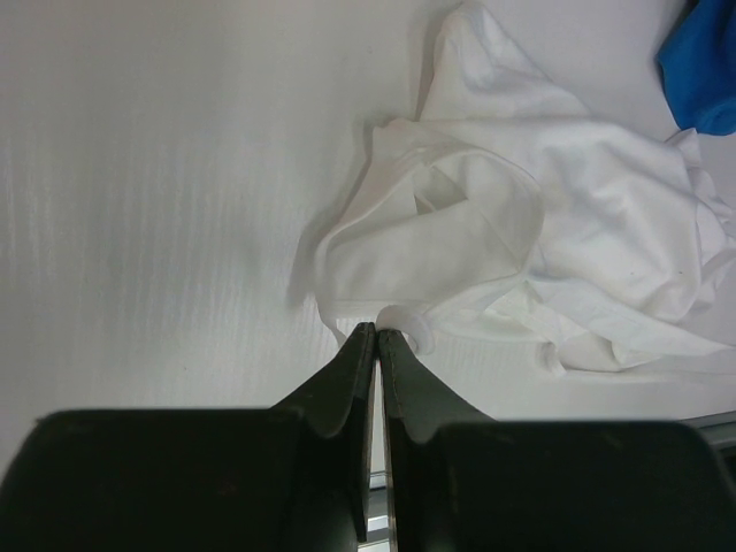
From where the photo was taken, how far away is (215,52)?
0.568 ft

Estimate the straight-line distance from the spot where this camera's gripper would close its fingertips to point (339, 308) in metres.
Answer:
0.062

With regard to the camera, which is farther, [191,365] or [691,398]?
[691,398]

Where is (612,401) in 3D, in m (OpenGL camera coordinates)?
(0.181, -0.095, -0.338)

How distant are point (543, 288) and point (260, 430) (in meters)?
0.225

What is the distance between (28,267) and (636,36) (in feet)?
1.092

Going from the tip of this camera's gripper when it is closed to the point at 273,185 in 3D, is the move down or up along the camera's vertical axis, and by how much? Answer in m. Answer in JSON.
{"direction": "up", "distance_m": 0.058}

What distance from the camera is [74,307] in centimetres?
17.2

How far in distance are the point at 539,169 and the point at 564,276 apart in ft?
0.194

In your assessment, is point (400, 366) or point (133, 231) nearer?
point (400, 366)

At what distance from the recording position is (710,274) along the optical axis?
29.1 cm

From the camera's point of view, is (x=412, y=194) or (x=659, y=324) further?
(x=659, y=324)

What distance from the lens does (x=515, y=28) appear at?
0.750 feet

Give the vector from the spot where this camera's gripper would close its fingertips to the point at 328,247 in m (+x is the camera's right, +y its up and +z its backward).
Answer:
(-0.022, 0.033, -0.059)

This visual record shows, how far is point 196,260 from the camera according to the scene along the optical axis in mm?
187

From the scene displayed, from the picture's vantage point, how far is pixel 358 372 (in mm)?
101

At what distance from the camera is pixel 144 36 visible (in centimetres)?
16.2

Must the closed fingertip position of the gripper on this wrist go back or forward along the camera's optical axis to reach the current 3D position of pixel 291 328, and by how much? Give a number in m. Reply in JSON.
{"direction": "forward", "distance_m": 0.064}

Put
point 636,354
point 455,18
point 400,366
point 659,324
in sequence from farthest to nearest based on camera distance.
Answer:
point 636,354
point 659,324
point 455,18
point 400,366

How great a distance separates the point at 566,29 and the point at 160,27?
204 mm

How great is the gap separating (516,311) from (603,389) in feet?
0.409

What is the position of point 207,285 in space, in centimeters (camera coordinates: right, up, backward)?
(-7.1, -0.4, -19.2)

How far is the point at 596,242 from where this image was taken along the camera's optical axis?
24.3 centimetres

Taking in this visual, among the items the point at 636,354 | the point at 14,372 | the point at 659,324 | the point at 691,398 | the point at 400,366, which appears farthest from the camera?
the point at 691,398

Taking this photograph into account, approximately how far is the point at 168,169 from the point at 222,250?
3.8cm

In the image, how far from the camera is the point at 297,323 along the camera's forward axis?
0.213 m

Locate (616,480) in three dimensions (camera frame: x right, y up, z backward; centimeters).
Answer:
(1.7, -1.4, -3.1)
